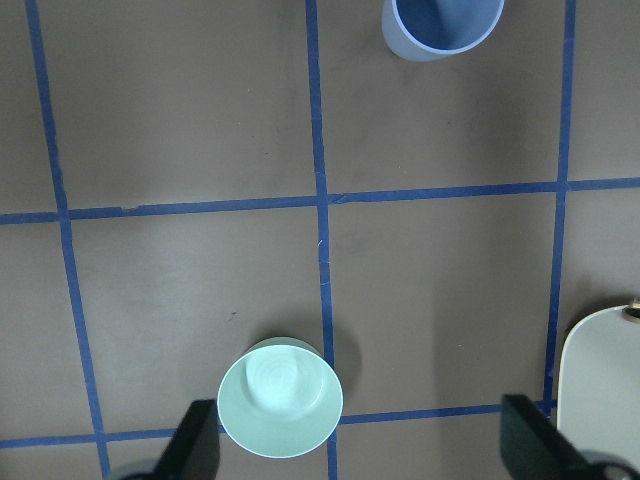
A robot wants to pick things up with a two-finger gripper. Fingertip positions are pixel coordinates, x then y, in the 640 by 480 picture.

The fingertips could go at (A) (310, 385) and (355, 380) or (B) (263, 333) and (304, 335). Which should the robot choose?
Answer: A

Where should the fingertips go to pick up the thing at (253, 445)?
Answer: [[315, 388], [350, 389]]

